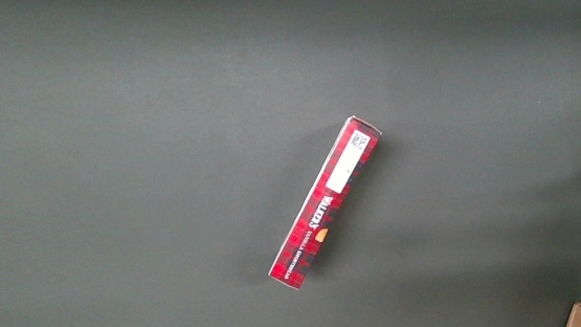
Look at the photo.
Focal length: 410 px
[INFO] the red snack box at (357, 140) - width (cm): 4.0
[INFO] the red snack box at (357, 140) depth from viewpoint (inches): 18.1
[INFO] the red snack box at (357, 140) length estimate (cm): 21.7
